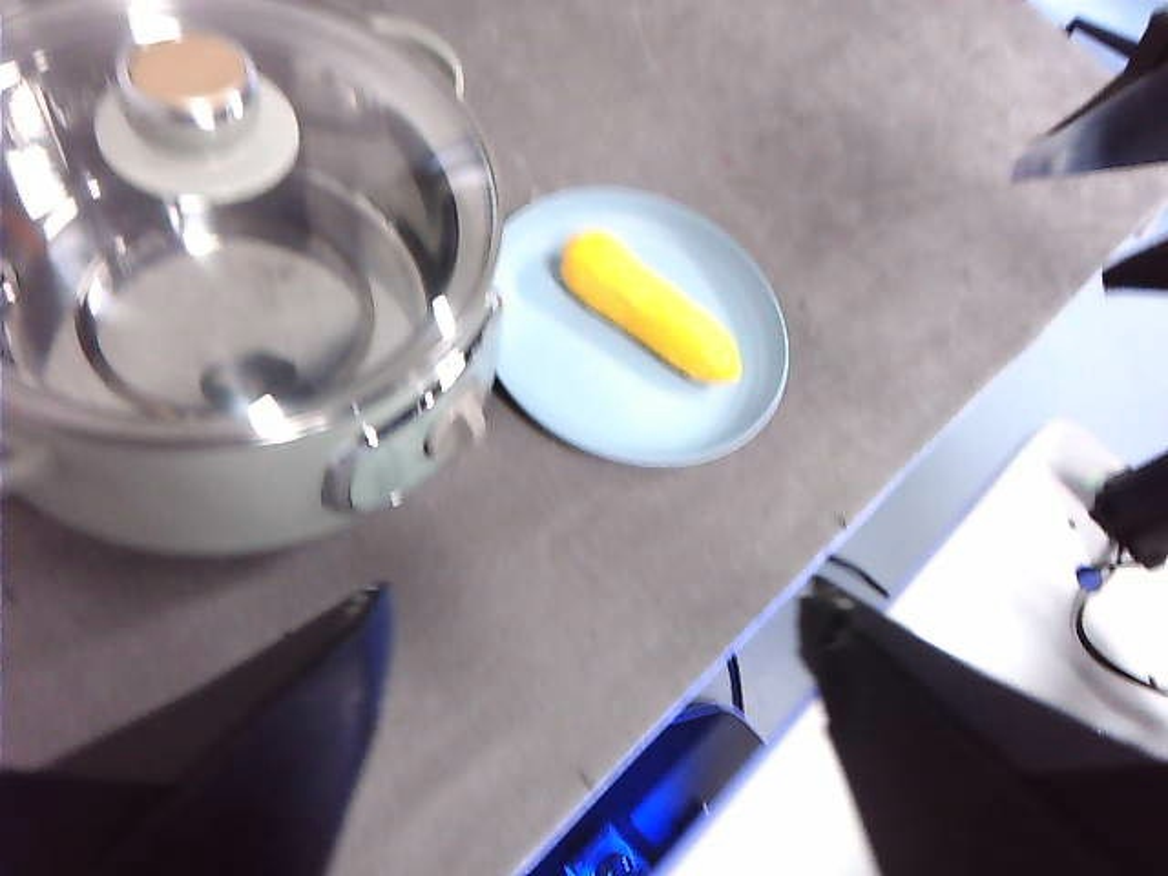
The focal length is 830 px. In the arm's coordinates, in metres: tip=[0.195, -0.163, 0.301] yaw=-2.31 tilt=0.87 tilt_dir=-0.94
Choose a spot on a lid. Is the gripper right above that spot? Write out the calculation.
Lid: pixel (238, 154)
Where the gripper would land: (454, 790)
Error right in the picture: about -0.109 m
Error up in the picture: about 0.203 m
Picture right, in the arm's axes = (cos(yaw), sin(yaw)) = (cos(-2.31), sin(-2.31)) = (-0.674, -0.739)
Picture up, in the arm's axes = (-sin(yaw), cos(yaw)) = (0.739, -0.674)
Move = error right * picture right + error up * picture up = -0.109 * (-0.674, -0.739) + 0.203 * (0.739, -0.674) = (0.223, -0.056) m
Goal = tip + move = (0.195, -0.163) + (0.223, -0.056) = (0.418, -0.219) m
Distance to move = sqrt(0.223^2 + (-0.056)^2) = 0.230 m
Lined up (within 0.02 m)? 0.230 >= 0.02, so no
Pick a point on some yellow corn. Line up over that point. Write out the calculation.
Yellow corn: pixel (603, 272)
Where the gripper would land: (454, 790)
Error right in the picture: about 0.063 m
Error up in the picture: about 0.285 m
Picture right, in the arm's axes = (cos(yaw), sin(yaw)) = (cos(-2.31), sin(-2.31)) = (-0.674, -0.739)
Picture up, in the arm's axes = (-sin(yaw), cos(yaw)) = (0.739, -0.674)
Move = error right * picture right + error up * picture up = 0.063 * (-0.674, -0.739) + 0.285 * (0.739, -0.674) = (0.168, -0.239) m
Goal = tip + move = (0.195, -0.163) + (0.168, -0.239) = (0.363, -0.402) m
Distance to move = sqrt(0.168^2 + (-0.239)^2) = 0.292 m
Lined up before the move (within 0.02 m)? 0.292 >= 0.02, so no
